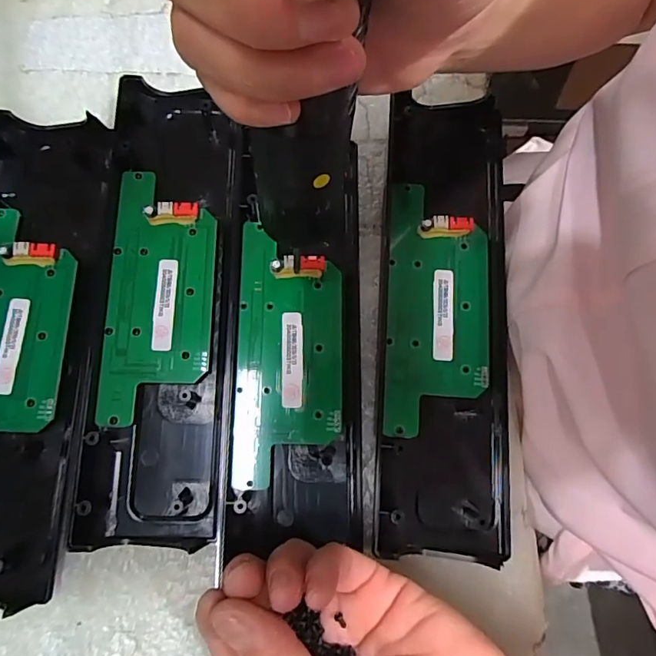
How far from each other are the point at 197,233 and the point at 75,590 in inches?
7.33

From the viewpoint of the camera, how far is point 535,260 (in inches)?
9.66

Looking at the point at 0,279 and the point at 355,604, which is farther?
the point at 0,279

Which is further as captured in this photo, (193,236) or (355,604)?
(193,236)

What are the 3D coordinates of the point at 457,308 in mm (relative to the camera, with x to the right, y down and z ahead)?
(69, -11, 256)

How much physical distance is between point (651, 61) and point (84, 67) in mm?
291

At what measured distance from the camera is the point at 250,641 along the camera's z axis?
0.500ft

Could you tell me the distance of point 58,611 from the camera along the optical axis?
0.224 meters

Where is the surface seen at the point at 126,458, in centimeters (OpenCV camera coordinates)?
(-10.2, 6.5, 23.5)

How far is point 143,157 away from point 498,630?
1.005ft

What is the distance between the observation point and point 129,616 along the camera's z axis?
8.86 inches

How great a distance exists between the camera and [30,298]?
24.1 centimetres

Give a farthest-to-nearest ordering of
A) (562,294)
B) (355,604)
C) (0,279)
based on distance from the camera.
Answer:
(0,279) → (562,294) → (355,604)

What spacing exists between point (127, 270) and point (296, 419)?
120mm

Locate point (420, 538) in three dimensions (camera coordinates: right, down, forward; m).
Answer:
(0.045, 0.103, 0.237)

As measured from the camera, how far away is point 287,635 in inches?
6.15

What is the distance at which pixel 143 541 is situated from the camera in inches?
8.90

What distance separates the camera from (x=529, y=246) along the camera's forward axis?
256 mm

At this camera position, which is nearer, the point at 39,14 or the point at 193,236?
the point at 193,236

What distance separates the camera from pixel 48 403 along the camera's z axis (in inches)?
9.11

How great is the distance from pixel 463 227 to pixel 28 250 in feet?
0.762

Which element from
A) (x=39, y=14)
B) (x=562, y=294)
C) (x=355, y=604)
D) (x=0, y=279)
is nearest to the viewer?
(x=355, y=604)
